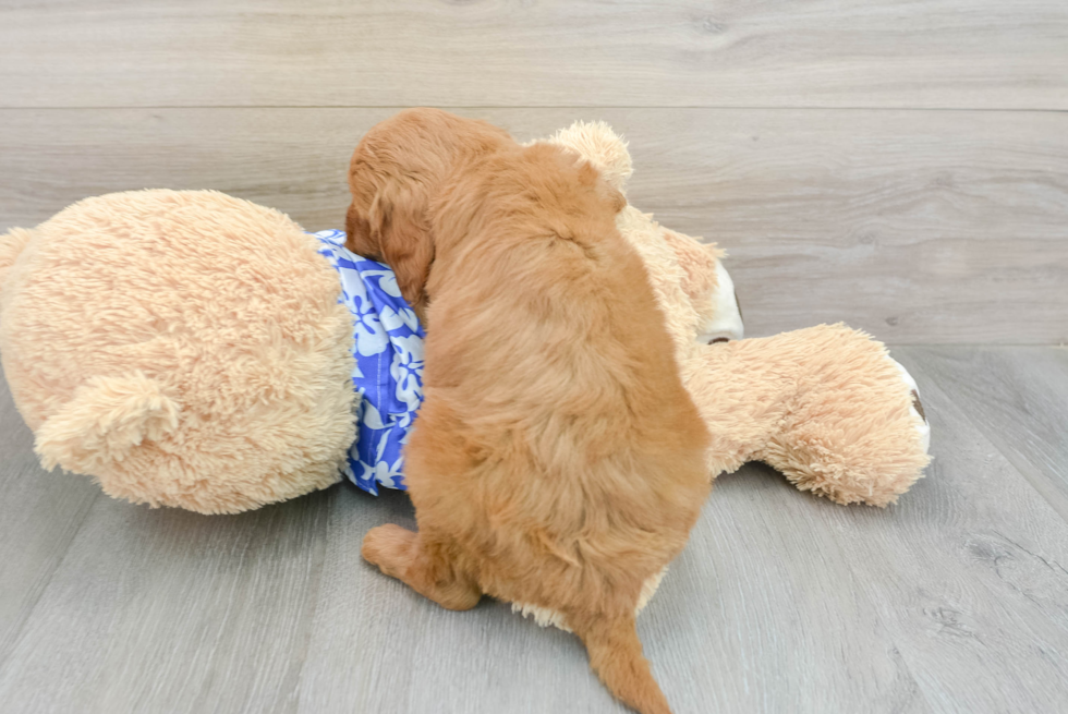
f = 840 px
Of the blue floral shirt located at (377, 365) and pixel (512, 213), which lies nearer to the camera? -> Pixel (512, 213).
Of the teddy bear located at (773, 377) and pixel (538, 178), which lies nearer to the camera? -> Pixel (538, 178).
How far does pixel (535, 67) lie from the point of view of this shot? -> 51.3 cm.
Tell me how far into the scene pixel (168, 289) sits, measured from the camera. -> 37.5 cm.
